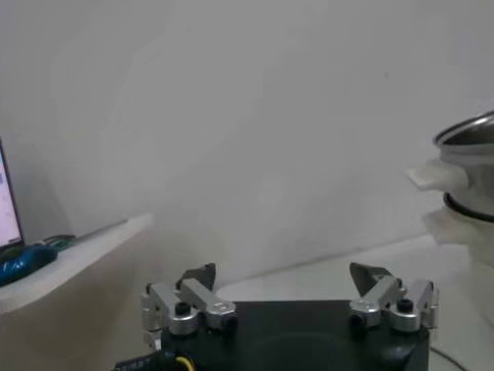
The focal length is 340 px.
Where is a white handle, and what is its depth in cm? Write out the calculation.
Pixel: (440, 176)
Opposite edges: (407, 175), (467, 175)
Span in pixels = 467 - 407 = 60 px
True span ≈ 6.0 cm
Distance from the camera = focal length · true span / span in pixels = 340 · 6.0 / 60 = 34.0 cm
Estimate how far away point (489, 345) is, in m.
0.351
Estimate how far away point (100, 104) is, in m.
0.701
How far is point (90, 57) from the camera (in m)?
0.684
